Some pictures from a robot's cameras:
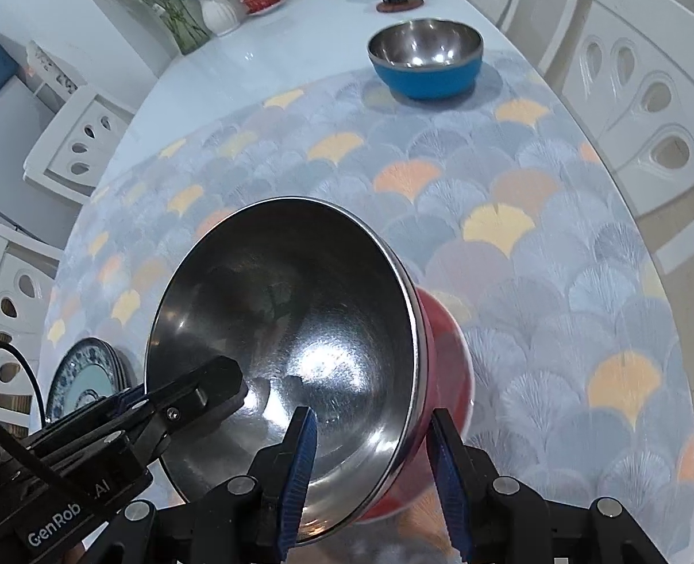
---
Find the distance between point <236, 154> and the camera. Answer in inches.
~15.7 inches
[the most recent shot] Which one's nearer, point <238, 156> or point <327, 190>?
point <327, 190>
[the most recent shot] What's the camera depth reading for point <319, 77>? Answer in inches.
~17.4 inches
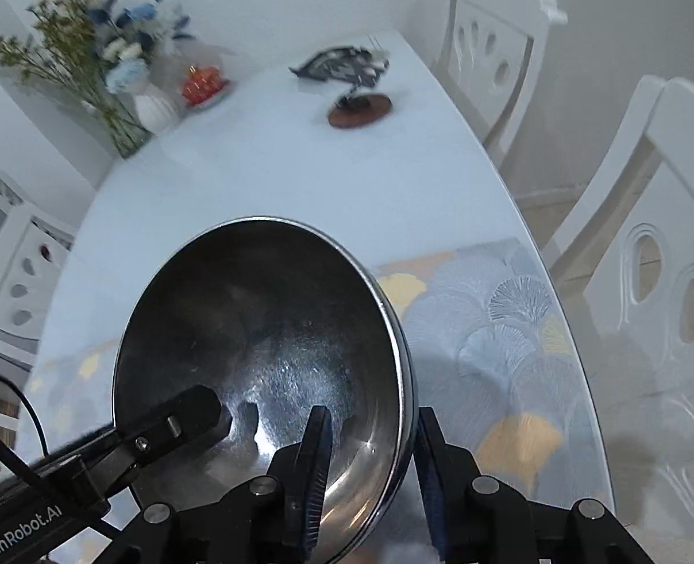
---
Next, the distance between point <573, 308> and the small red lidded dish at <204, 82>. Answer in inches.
~31.0 inches
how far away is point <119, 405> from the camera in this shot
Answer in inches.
~4.4 inches
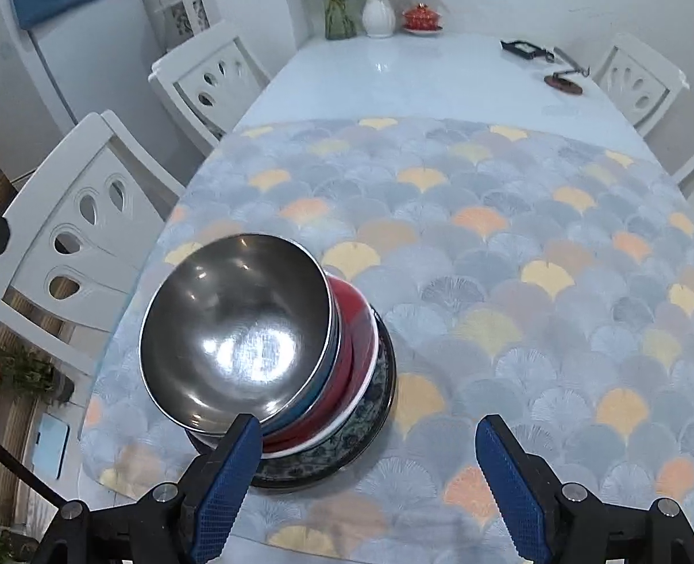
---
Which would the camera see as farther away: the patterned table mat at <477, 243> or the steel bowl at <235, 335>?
the patterned table mat
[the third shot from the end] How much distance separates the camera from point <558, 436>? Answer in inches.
~6.7 inches
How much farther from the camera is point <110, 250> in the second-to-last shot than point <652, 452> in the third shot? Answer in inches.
12.4 inches
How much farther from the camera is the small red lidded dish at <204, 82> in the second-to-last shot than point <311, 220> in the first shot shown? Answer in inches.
20.0 inches
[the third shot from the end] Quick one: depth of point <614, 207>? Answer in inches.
~8.7 inches
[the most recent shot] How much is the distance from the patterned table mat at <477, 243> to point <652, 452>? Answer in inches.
~10.4 inches
